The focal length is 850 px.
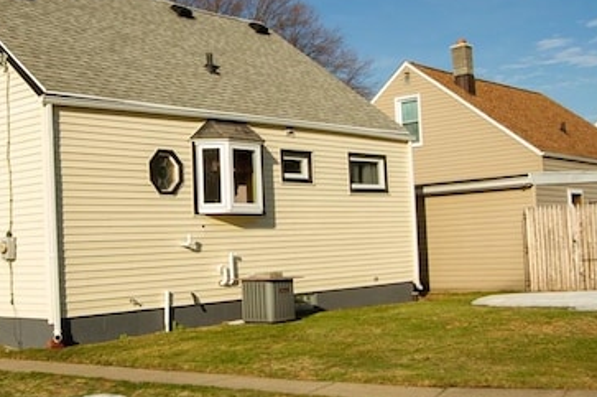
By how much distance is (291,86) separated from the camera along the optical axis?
2107 centimetres

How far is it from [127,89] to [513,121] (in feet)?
49.6

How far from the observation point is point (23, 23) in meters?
16.0

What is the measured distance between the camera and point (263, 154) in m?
18.1

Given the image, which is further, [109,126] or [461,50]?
[461,50]

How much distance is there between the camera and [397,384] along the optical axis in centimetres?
1012

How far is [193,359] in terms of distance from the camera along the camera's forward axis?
40.2 ft

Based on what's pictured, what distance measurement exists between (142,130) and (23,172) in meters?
2.35

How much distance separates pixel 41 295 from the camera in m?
13.9

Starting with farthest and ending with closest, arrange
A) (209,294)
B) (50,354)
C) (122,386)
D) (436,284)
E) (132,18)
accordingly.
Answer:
(436,284)
(132,18)
(209,294)
(50,354)
(122,386)

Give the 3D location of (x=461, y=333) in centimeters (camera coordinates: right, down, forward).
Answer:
(254, 211, 1380)

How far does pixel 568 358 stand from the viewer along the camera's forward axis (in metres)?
11.3

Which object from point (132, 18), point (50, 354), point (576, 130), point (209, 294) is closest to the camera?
point (50, 354)

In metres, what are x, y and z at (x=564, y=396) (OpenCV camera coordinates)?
(2.72, 2.02, 9.12)

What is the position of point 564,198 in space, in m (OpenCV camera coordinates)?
(7.60, -0.02, 25.30)

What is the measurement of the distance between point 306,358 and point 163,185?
5.30 meters

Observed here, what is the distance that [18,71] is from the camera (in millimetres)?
14368

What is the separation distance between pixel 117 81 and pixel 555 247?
40.0 feet

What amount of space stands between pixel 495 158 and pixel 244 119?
10703 mm

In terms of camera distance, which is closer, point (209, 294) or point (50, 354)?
point (50, 354)

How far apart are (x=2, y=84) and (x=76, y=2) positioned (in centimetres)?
447

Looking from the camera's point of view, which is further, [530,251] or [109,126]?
[530,251]

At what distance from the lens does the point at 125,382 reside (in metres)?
10.5
